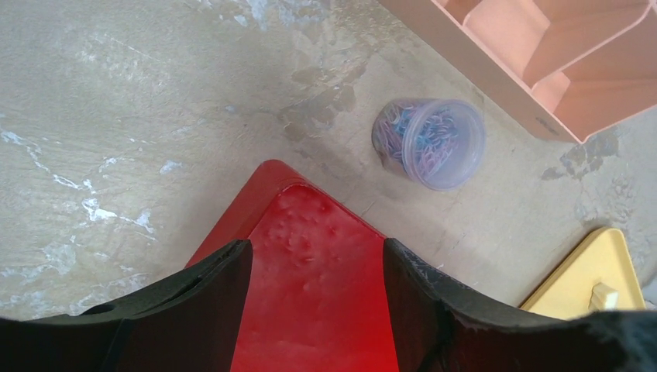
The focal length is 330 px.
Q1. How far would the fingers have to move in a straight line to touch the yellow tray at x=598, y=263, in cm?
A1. It measures 42.6 cm.

